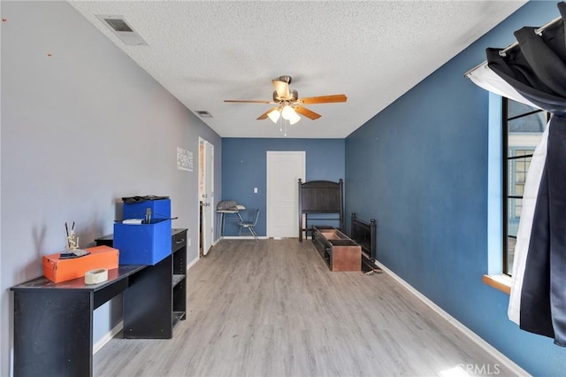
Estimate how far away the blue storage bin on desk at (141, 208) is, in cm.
187.0
